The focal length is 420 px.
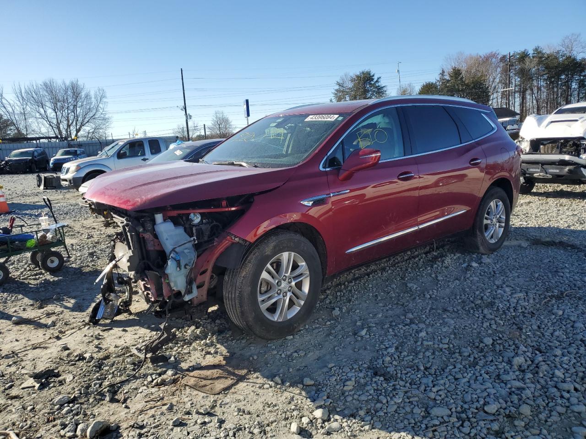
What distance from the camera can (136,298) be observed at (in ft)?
14.6

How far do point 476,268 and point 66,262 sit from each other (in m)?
5.45

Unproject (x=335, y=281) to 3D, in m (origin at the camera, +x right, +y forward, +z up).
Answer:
(0.47, 4.61, -0.68)

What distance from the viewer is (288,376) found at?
2.96m

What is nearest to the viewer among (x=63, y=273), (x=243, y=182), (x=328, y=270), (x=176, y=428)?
(x=176, y=428)

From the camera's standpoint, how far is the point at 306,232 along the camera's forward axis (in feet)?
11.8

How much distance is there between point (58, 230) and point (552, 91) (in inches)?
2477

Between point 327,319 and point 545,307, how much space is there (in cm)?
199

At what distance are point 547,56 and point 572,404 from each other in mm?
62845

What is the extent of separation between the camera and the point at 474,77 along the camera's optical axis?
53969mm

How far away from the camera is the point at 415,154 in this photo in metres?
4.30

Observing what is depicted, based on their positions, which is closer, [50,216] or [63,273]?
[63,273]

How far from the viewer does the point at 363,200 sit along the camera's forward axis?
148 inches

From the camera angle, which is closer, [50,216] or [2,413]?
[2,413]

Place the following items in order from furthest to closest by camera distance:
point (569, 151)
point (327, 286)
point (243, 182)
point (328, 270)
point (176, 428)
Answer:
point (569, 151) → point (327, 286) → point (328, 270) → point (243, 182) → point (176, 428)

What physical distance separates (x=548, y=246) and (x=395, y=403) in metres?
4.12

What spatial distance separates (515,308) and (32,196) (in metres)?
16.1

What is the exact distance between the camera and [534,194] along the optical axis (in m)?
9.95

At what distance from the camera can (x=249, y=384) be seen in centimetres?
290

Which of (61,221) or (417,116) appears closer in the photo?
(417,116)

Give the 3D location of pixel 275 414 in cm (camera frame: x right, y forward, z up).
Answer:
(-11, 258, -121)

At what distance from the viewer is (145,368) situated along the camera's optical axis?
10.2 ft

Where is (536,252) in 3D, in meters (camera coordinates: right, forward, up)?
(3.11, 5.34, -0.42)
